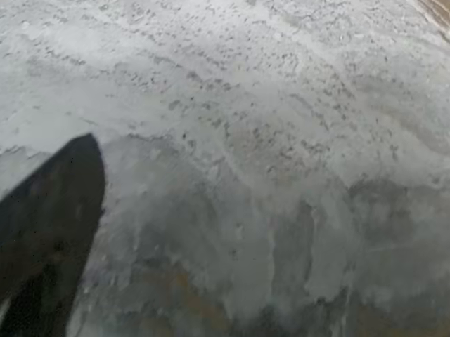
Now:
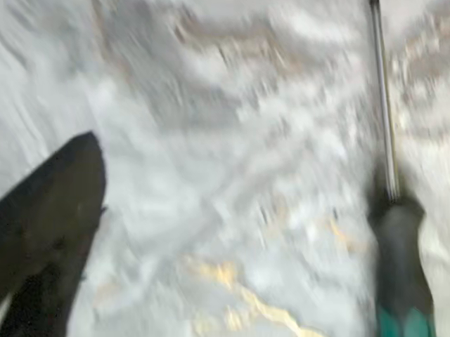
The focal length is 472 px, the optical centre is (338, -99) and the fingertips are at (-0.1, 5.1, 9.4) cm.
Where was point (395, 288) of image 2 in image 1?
out of view
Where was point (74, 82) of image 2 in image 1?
out of view
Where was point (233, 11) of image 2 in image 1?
[442, 262]
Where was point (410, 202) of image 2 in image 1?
out of view
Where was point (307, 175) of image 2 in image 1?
out of view
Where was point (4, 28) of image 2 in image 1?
out of view
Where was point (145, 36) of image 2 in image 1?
out of view
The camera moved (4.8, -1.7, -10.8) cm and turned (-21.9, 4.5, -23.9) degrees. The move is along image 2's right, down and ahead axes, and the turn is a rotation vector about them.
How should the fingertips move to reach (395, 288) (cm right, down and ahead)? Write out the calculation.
In image 1: out of view, so can't triangulate
Depth by eye ~ 21.5 cm
Right of the camera ~ 2.6 cm
Down from the camera ~ 16.5 cm
From the fingertips = (right, down, depth) - fingertips = (2.6, 16.5, 21.5) - (-0.1, 5.1, 9.4) = (2.7, 11.4, 12.1) cm
If I closed now, would that point be between the fingertips? no
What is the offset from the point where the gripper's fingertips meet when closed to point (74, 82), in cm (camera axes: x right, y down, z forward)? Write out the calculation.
In image 1: out of view, so can't triangulate
Depth by eye ~ 24.3 cm
Right of the camera ~ -13.6 cm
Down from the camera ~ 8.7 cm
From the fingertips = (right, down, depth) - fingertips = (-13.6, 8.7, 24.3) - (-0.1, 5.1, 9.4) = (-13.5, 3.6, 14.9) cm
If I closed now, would that point be between the fingertips? no
